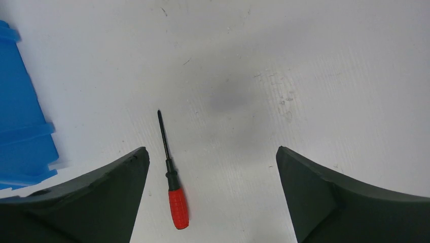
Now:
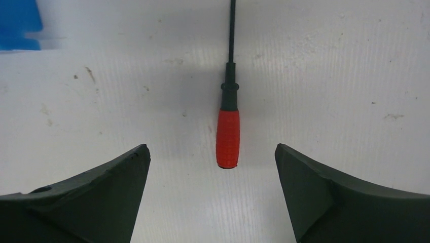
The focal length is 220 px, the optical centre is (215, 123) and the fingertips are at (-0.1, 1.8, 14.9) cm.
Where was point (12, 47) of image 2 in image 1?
[40, 180]
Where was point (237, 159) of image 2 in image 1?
[188, 220]
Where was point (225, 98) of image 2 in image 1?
[169, 183]
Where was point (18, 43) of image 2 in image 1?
[44, 176]
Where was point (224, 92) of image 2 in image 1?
[168, 178]
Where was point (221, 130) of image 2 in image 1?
[170, 205]
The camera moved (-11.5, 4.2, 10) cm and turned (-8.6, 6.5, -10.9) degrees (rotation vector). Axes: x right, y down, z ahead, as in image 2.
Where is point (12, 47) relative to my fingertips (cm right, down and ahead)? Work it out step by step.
Same point in image 1: (40, 180)
Lens distortion: small
Corrected for the turn = (40, 180) rotated by (8.6, -6.5, 10.9) degrees = (-7, 111)
Parallax in y = 111 − 47 = 64 px
Pixels from centre = 111 − 123 = -12 px
Depth = (focal length × move down − pixels from centre × move ahead) ÷ parallax = (220 × 4.2 − (-12) × 10) ÷ 64 = (924 − (-120)) ÷ 64 = 1044 ÷ 64 = 16.3 cm
Right of the camera ≈ -15.2 cm
Down from the camera ≈ -5.7 cm
From the fingertips = (right, down, depth) − fingertips = (-15.2, -5.7, 16.3) − (-0.1, 1.8, 14.9) = (-15.1, -7.5, 1.4) cm
Would closing now pinch that exact spot? no
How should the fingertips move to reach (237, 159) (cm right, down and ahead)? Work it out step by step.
Same point in image 1: (188, 220)
Lens distortion: small
Corrected for the turn = (188, 220) rotated by (8.6, -6.5, 10.9) degrees = (150, 176)
Parallax in x = 150 − 237 = -87 px
Pixels from centre = 150 − 215 = -65 px
Depth = (focal length × move right − pixels from centre × move ahead) ÷ parallax = (220 × (-11.5) − (-65) × 10) ÷ (-87) = (-2530 − (-650)) ÷ (-87) = -1880 ÷ (-87) = 21.6 cm
Right of the camera = (x − centre x) × depth ÷ focal length = (237 − 215) × 21.6 ÷ 220 = 2.2 cm
Down from the camera = (y − centre y) × depth ÷ focal length = (159 − 123) × 21.6 ÷ 220 = 3.5 cm
From the fingertips = (right, down, depth) − fingertips = (2.2, 3.5, 21.6) − (-0.1, 1.8, 14.9) = (2.3, 1.7, 6.7) cm
Would closing now pinch that exact spot? no
